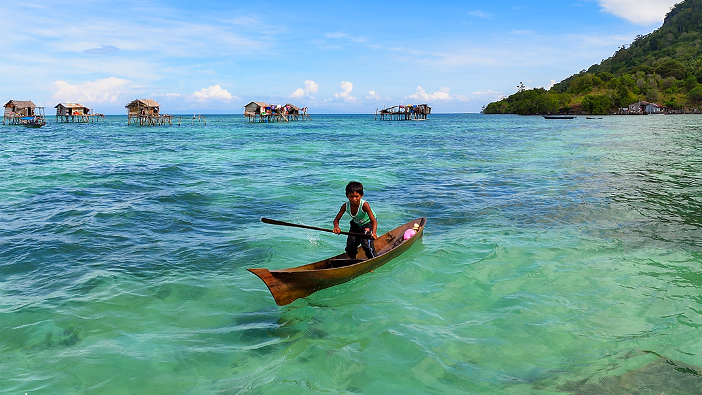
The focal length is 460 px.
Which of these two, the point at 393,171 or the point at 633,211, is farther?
the point at 393,171

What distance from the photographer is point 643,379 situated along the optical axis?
5.40 meters

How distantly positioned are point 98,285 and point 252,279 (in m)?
2.78

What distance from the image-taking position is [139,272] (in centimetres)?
943

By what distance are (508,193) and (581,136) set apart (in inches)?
1433

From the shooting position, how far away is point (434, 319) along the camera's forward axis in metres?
7.34

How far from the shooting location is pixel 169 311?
776 centimetres

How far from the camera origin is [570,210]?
13.9m

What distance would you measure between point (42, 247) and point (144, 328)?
565cm

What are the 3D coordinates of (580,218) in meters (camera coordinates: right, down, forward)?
(6.54, 0.58, 12.95)

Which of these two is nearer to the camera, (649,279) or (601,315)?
(601,315)

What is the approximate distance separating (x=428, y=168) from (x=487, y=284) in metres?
16.3

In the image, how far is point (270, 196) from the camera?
17091 mm

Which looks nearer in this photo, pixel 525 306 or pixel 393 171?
pixel 525 306

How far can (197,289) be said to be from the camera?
338 inches

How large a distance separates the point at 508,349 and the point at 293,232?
7563 mm

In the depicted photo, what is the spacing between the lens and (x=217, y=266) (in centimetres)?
984

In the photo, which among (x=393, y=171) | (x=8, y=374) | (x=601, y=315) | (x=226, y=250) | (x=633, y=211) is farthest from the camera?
(x=393, y=171)

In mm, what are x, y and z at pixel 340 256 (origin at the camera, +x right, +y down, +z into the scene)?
(-187, 1148, 9055)

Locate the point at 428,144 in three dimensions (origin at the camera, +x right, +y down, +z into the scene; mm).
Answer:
(7196, -4930, 41927)

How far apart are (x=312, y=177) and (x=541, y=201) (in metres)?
10.5

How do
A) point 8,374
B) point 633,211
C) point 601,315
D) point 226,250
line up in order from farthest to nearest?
point 633,211
point 226,250
point 601,315
point 8,374

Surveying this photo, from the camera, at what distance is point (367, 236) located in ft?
29.3
